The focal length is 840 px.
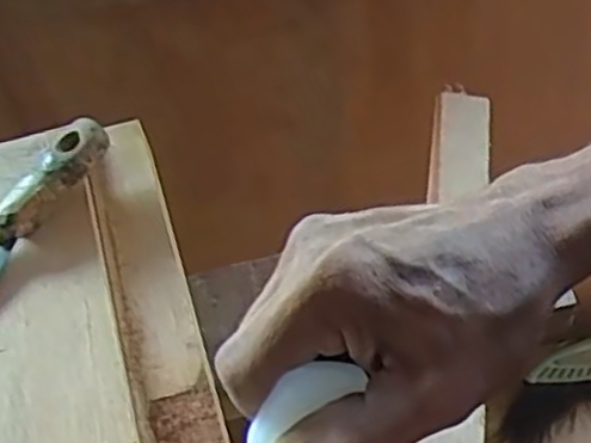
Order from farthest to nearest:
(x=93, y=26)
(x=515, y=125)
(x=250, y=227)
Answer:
1. (x=250, y=227)
2. (x=515, y=125)
3. (x=93, y=26)

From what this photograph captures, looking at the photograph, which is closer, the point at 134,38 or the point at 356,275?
the point at 356,275

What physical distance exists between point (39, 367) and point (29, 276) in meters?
0.054

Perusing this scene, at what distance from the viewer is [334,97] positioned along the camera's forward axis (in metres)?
0.989

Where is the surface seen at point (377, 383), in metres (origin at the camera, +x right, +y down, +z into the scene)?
(0.028, 0.055, 0.283)

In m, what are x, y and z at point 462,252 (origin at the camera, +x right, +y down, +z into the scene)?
(0.057, 0.011, 0.283)

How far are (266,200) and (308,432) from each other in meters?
0.828

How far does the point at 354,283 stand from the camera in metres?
0.270

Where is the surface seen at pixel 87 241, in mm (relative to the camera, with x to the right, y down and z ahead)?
(-114, 11, 474)

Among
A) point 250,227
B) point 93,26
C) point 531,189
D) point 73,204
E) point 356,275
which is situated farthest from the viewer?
point 250,227

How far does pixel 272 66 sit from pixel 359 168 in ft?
0.622

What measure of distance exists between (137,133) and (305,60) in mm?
449

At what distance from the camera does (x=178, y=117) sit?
1.010 metres

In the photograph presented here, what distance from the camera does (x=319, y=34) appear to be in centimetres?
91.8

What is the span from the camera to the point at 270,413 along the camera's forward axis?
0.289 meters

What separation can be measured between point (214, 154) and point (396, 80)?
0.811ft

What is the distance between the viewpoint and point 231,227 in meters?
1.119

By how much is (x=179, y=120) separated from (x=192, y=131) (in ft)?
0.077

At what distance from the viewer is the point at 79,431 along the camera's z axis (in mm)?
405

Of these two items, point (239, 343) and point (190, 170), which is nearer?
point (239, 343)

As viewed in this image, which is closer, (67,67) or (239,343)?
(239,343)

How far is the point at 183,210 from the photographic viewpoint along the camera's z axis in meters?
1.094

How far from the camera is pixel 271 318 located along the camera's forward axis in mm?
278
